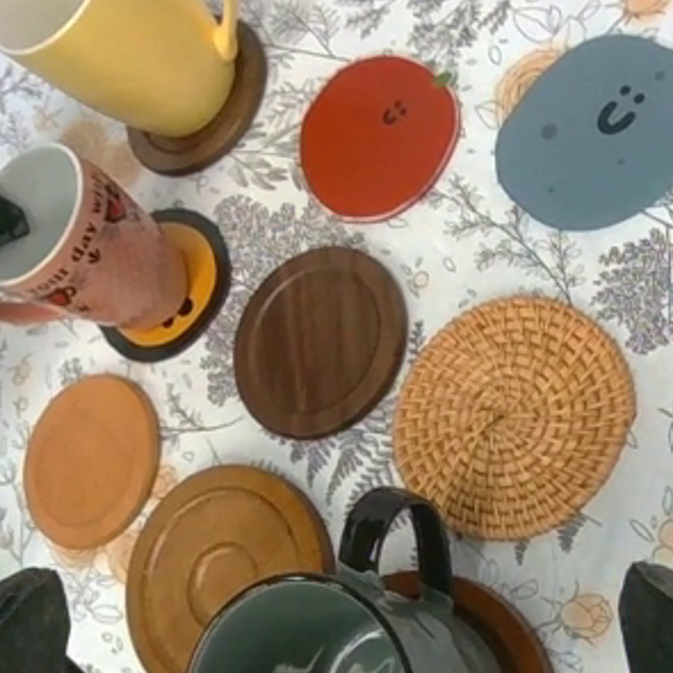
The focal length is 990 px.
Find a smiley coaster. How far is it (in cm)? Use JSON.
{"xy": [382, 119], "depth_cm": 45.6}
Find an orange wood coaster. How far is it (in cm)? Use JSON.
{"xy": [92, 439], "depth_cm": 50.8}
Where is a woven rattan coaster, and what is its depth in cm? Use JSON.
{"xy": [516, 400], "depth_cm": 38.8}
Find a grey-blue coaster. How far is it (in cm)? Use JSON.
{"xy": [610, 131], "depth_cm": 39.7}
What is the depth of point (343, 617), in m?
0.366
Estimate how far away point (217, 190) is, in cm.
50.3
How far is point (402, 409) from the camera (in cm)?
41.6
